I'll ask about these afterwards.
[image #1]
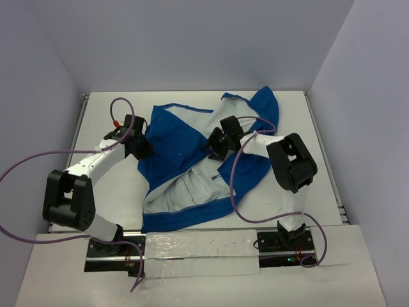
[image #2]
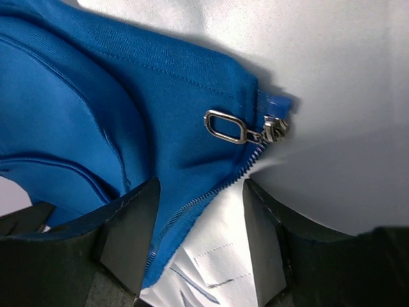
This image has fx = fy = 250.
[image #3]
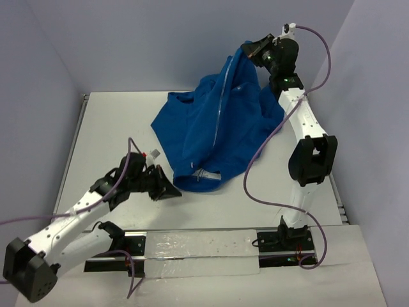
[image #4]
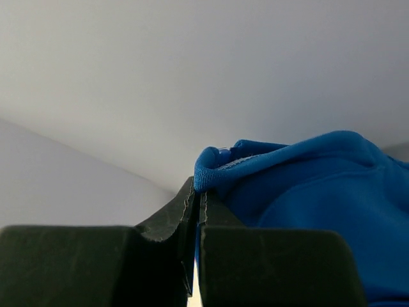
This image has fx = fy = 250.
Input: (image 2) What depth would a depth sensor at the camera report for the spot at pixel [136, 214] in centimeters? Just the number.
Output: 10.4
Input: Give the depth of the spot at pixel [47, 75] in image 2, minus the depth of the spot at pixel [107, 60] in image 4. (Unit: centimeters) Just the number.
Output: -21.4
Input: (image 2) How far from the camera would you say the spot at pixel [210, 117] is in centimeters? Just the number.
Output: 12.2
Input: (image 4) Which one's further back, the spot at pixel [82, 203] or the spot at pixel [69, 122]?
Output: spot at pixel [82, 203]
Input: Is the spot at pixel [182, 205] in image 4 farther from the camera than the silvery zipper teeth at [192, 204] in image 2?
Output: Nope
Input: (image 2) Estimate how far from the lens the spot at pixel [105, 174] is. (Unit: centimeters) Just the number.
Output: 19.1
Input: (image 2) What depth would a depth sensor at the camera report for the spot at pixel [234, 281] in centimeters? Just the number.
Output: 20.3
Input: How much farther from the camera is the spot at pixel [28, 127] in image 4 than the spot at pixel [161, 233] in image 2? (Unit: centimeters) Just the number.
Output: 53.7
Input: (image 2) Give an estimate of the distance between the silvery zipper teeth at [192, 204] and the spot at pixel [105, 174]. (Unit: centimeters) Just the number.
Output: 7.8
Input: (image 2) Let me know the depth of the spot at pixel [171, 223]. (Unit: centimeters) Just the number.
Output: 17.8
